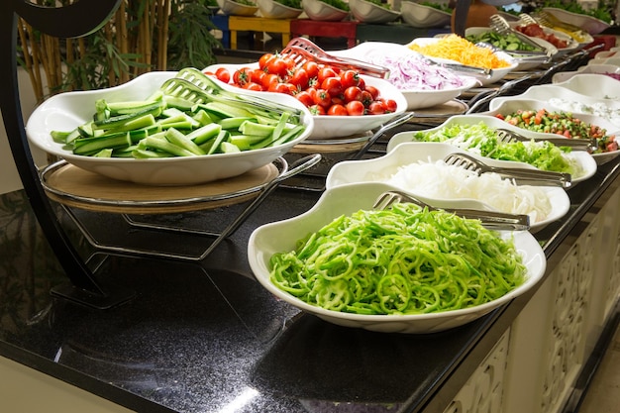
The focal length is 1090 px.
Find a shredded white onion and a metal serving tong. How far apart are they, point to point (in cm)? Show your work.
Shredded white onion: pixel (471, 188), depth ~ 148.7 cm
Metal serving tong: pixel (462, 212), depth ~ 136.7 cm
Gap in the image plane ~ 4.4 cm
Depth gap = 148.7 - 136.7 = 12.0 cm
Distance = sqrt(gap in the image plane**2 + depth gap**2) = sqrt(4.4**2 + 12.0**2) = 12.8 cm
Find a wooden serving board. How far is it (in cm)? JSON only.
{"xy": [148, 195], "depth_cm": 134.4}
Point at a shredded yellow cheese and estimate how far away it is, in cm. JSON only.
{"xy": [461, 52], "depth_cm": 257.7}
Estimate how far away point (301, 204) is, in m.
1.61
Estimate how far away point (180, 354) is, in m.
1.18
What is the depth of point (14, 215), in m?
1.53
